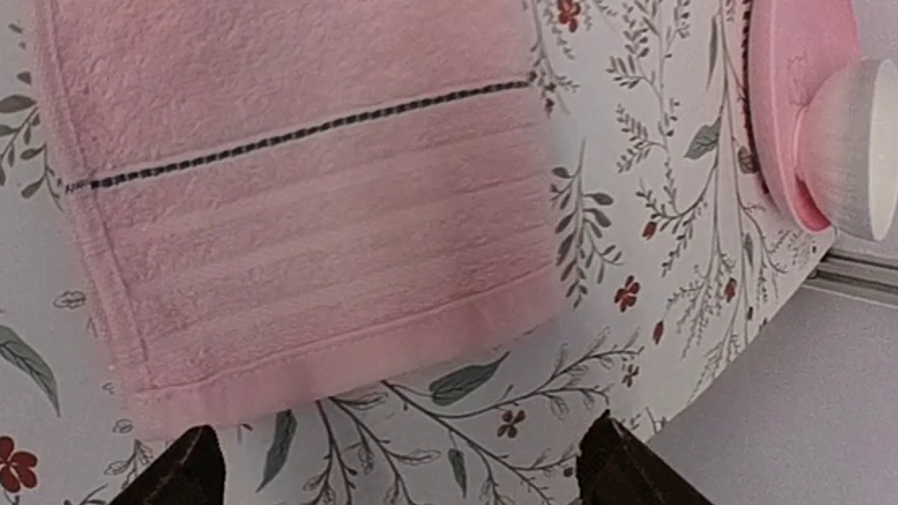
Operator: With 12 o'clock as straight ahead, which is closer to the direction of the white cup for a viewer at the camera looking where it looks: 3 o'clock or 9 o'clock?
Robot: 3 o'clock
Operator: Seen through the back of a slide of this image, which side holds the pink towel @ (283, 38), right or left?
Robot: right
Operator: To move the white cup farther from the middle of the picture, which way would it have to go, right or left?
Robot: right
Operator: To get the pink saucer @ (803, 25) out of the picture by the longest sideways route, do I slide it right or left?
Robot: left
